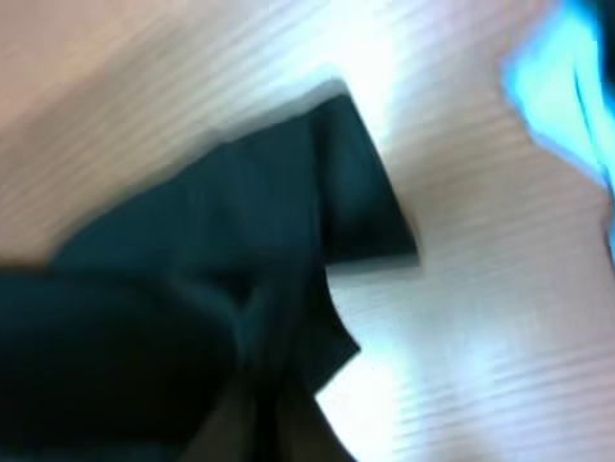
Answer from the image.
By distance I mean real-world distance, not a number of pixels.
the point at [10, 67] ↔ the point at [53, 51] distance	3.8cm
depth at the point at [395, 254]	26.9cm
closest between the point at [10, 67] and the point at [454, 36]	The point at [454, 36]
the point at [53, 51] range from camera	26.5cm
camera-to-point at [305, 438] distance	5.9cm
